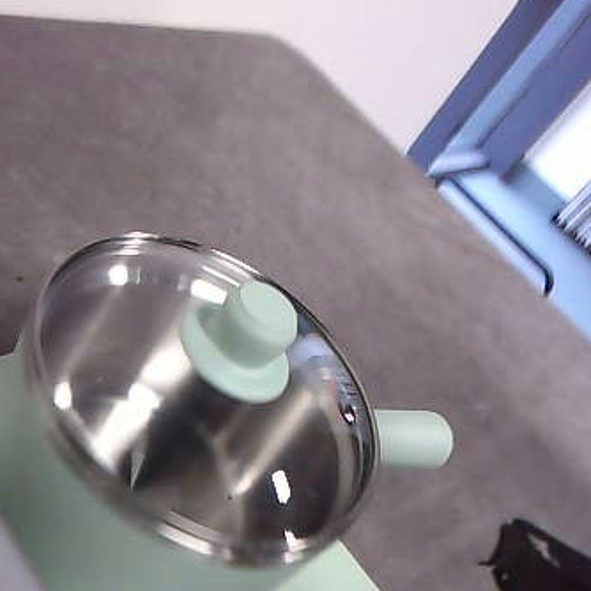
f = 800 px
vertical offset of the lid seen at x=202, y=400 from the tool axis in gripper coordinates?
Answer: down by 52 millimetres
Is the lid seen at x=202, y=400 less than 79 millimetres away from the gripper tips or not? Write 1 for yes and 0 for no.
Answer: 0
